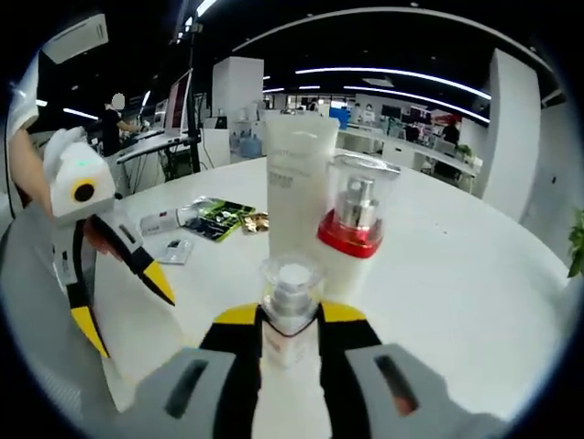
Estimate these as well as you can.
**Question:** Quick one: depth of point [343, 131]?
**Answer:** Roughly 2.476 metres from the viewpoint.

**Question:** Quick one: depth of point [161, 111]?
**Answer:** Roughly 1.096 metres from the viewpoint.

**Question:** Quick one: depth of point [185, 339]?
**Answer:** Roughly 0.147 metres from the viewpoint.

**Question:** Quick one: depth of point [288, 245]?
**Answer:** Roughly 0.151 metres from the viewpoint.

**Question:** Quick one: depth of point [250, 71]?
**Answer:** Roughly 3.557 metres from the viewpoint.

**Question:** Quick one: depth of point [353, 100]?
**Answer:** Roughly 4.511 metres from the viewpoint.

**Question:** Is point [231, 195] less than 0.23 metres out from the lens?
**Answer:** No.

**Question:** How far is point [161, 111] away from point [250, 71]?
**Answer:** Somewhere around 3.664 metres.

